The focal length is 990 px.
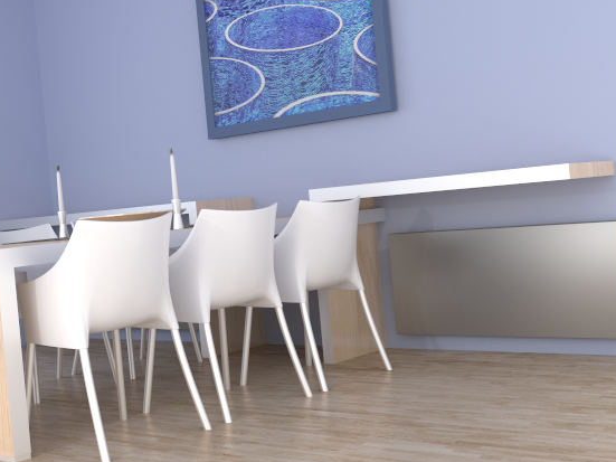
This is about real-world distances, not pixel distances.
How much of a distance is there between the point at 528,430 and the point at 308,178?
245cm

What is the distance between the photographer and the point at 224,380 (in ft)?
14.1

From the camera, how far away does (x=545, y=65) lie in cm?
450

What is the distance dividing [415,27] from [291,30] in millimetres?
725

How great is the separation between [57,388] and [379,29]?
7.71 ft

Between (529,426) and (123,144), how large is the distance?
12.2 ft

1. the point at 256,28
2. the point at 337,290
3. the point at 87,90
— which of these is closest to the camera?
the point at 337,290

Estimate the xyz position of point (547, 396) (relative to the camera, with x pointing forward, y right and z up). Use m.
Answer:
(3.68, 0.86, -0.60)

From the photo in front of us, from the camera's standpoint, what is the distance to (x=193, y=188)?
232 inches

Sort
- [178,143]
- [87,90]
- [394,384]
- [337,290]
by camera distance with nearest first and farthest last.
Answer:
1. [394,384]
2. [337,290]
3. [178,143]
4. [87,90]

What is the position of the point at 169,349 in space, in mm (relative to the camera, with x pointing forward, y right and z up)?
(5731, -807, -689)

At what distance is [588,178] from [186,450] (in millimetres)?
2208

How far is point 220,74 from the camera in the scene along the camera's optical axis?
560 centimetres

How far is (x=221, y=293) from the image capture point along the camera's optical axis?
12.4 ft

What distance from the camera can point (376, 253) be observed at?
5.10 meters

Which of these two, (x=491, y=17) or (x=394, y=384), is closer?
(x=394, y=384)

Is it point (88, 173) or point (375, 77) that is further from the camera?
point (88, 173)

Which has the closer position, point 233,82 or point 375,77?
point 375,77

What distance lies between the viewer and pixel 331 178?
527cm

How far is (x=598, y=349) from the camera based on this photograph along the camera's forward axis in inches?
176

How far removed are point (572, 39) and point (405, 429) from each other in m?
2.02

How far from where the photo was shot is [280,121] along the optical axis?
5.36m

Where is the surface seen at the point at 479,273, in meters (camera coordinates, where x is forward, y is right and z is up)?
(4.70, 0.79, -0.20)
